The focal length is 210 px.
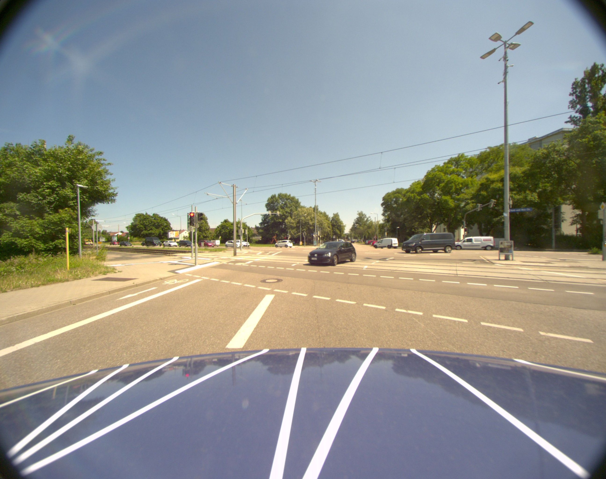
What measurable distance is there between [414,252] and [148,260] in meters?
24.1

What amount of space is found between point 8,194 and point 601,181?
52814 mm

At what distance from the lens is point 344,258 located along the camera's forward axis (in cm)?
1357

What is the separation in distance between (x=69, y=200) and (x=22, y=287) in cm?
1223

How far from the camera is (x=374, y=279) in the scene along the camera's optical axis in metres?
8.75

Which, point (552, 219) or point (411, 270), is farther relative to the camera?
point (552, 219)

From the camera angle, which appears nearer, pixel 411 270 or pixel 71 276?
pixel 71 276

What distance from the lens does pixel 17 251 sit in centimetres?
1436

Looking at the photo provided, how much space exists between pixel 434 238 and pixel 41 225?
29.9 m

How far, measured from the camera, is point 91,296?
20.6ft

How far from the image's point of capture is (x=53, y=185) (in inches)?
570

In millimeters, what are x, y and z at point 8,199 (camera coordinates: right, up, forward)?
(-20226, 2927, 14570)

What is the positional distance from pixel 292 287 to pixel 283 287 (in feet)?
1.02

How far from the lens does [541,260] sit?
46.4 feet

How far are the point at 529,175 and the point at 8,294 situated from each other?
145 feet

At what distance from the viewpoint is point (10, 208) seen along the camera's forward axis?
13.6 m

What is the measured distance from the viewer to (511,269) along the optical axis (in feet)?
37.3

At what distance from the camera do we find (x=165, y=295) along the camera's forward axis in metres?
6.64

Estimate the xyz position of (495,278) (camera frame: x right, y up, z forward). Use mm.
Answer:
(7998, -1516, 8892)

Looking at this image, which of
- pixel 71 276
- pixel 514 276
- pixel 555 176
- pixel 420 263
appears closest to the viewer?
pixel 71 276

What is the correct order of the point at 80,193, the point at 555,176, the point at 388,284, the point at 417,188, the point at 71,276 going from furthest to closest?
the point at 417,188
the point at 555,176
the point at 80,193
the point at 71,276
the point at 388,284

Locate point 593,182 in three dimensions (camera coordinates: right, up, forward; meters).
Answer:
(31.71, 6.52, 23.28)

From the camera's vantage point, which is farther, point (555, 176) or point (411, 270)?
point (555, 176)
